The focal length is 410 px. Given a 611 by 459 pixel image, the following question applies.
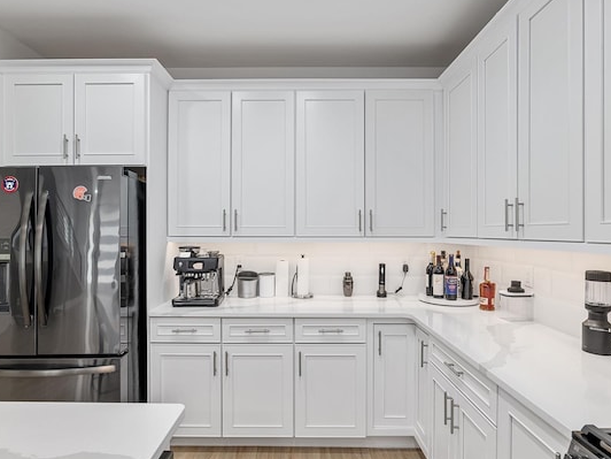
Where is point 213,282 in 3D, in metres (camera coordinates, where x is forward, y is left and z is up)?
(2.94, 0.67, -0.38)

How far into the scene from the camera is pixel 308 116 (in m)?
3.04

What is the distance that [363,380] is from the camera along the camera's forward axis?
274cm

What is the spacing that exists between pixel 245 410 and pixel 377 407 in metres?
0.89

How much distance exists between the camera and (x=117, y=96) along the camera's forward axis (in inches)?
106

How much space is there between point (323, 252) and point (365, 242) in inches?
17.4

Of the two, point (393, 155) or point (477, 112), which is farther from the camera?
point (393, 155)

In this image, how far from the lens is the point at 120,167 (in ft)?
7.87

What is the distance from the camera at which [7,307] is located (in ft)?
7.74

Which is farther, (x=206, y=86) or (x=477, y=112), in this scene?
(x=206, y=86)

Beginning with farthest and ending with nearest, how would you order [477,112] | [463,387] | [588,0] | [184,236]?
[184,236]
[477,112]
[463,387]
[588,0]

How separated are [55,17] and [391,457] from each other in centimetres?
362

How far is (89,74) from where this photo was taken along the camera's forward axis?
2666 mm

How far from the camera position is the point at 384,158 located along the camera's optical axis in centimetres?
307

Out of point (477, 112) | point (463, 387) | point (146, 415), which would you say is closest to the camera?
point (146, 415)

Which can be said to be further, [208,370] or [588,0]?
[208,370]

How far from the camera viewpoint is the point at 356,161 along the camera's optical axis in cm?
307

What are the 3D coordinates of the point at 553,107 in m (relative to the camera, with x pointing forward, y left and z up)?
(1.68, -1.00, 0.49)

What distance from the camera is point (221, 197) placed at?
3.03 metres

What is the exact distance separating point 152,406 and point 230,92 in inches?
93.7

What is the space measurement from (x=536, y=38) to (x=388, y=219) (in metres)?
1.53

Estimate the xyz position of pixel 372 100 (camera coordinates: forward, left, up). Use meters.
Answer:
(3.06, -0.50, 0.96)

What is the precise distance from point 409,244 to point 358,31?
5.47 feet
